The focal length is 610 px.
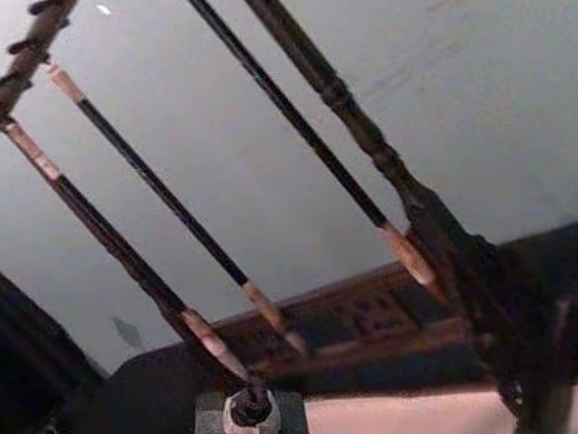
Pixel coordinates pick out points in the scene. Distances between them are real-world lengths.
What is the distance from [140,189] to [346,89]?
0.45 metres

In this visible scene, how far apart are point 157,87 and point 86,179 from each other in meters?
0.22

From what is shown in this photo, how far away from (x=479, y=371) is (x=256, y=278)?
33.8cm

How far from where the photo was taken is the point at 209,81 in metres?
0.54

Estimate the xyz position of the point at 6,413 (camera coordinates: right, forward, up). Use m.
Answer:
(-0.489, 1.008, -0.341)

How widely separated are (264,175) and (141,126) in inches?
5.63

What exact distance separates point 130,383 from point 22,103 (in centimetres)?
43.7

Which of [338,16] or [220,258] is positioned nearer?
[220,258]

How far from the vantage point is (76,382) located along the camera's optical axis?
1080 millimetres

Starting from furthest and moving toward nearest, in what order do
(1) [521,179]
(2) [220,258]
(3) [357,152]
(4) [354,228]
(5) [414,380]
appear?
(4) [354,228] → (3) [357,152] → (1) [521,179] → (5) [414,380] → (2) [220,258]

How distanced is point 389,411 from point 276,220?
24.6 centimetres

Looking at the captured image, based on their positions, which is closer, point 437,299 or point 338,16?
point 437,299

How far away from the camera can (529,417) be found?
0.31 meters

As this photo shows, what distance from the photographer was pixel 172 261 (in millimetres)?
759

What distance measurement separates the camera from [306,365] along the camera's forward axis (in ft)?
1.41

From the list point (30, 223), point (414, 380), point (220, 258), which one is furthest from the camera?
point (30, 223)

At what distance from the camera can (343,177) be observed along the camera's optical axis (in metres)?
0.30

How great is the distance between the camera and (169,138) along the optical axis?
613mm

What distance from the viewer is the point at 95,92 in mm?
618

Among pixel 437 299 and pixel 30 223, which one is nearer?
pixel 437 299

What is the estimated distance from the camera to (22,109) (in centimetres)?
69.8

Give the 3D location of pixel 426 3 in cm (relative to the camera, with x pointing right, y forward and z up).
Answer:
(8.9, 41.1, 14.0)

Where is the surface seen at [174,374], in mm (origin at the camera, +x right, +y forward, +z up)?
(-149, 777, -204)
